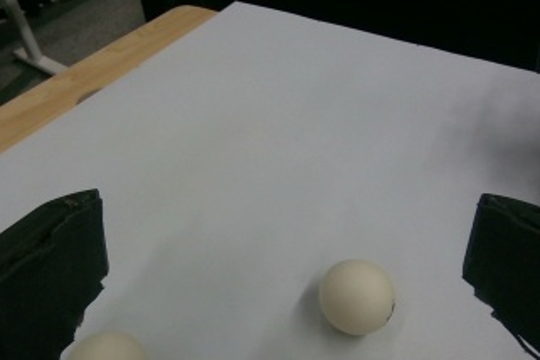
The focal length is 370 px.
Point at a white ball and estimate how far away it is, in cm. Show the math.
Location: (355, 286)
Edge pixels: (357, 259), (357, 335)
Apparent size = 335 - 259 = 76 px
True size ~ 3.8 cm
Depth = focal length * true size / apparent size = 370 * 3.8 / 76 = 18.5 cm
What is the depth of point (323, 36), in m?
0.437
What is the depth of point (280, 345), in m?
0.199
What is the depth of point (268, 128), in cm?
32.3
